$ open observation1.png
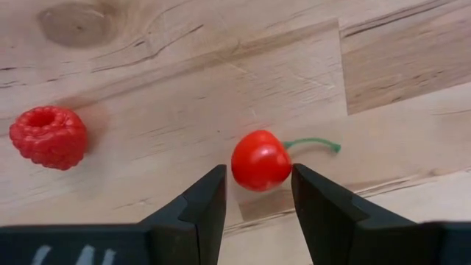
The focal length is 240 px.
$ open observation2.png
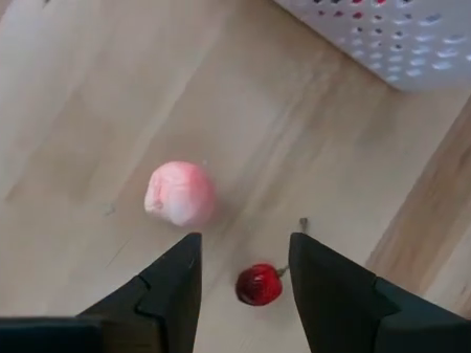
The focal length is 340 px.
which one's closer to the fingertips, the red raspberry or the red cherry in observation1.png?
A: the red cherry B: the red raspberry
A
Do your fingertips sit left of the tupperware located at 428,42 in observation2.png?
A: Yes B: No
A
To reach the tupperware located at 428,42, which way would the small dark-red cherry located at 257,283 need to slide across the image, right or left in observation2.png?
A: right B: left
A
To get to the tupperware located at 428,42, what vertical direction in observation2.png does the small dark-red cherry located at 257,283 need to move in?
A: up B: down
A
